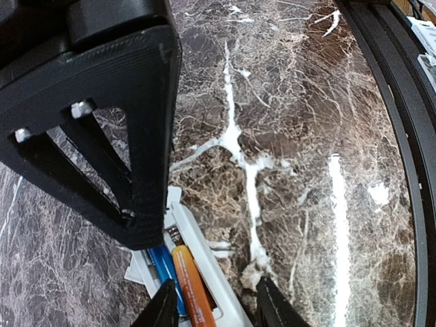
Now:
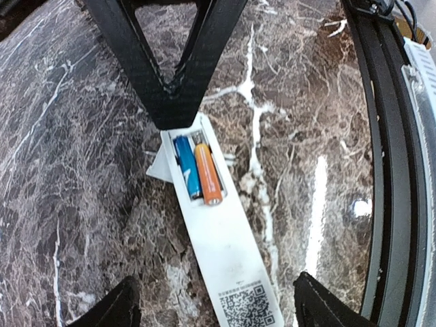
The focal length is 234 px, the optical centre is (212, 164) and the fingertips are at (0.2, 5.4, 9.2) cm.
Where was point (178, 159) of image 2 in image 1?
[153, 271]
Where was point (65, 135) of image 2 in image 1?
[37, 225]
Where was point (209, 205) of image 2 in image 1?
out of view
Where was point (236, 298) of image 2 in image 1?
out of view
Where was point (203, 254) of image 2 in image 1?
out of view
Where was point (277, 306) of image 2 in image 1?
out of view
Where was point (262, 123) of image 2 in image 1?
[260, 188]
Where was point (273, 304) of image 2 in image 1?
out of view
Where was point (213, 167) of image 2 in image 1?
[199, 278]
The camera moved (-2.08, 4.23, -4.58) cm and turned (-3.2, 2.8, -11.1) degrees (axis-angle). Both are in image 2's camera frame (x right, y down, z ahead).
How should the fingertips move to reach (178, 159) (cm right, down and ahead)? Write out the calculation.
In image 1: (153, 271)
Lens distortion: too large to triangulate
Estimated depth ≈ 15.1 cm
Right of the camera = (x - centre x) × depth / focal length = (178 - 212) × 15.1 / 234 = -2.2 cm
Down from the camera = (y - centre y) × depth / focal length = (159 - 164) × 15.1 / 234 = -0.3 cm
From the fingertips = (right, down, depth) - fingertips = (-2.2, -0.3, 15.1) - (0.2, 5.4, 9.2) = (-2.4, -5.7, 5.9) cm
Would the fingertips close on that exact spot? no
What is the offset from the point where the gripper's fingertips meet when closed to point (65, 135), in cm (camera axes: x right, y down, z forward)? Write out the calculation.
In image 1: (37, 225)
Lens distortion: too large to triangulate
Estimated depth ≈ 19.8 cm
Right of the camera ≈ -14.4 cm
Down from the camera ≈ -2.9 cm
From the fingertips = (right, down, depth) - fingertips = (-14.4, -2.9, 19.8) - (0.2, 5.4, 9.2) = (-14.6, -8.3, 10.6) cm
Would the fingertips close on that exact spot? no
